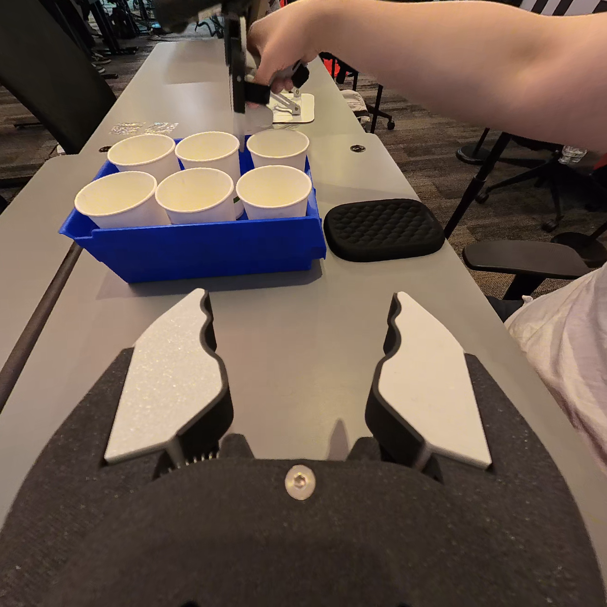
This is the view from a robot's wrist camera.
the point at (x=418, y=405) distance from viewpoint (centimeters)	6.9
the point at (x=456, y=369) camera depth (centimeters)	8.0
Euclidean distance the point at (x=177, y=191) to the point at (x=125, y=323) (centimeters)	18.0
straight-line distance the point at (x=375, y=73) to the point at (x=418, y=405) (centimeters)	40.2
distance camera to the point at (x=177, y=191) (centimeters)	31.8
the point at (x=375, y=73) depth (from camera) (centimeters)	31.5
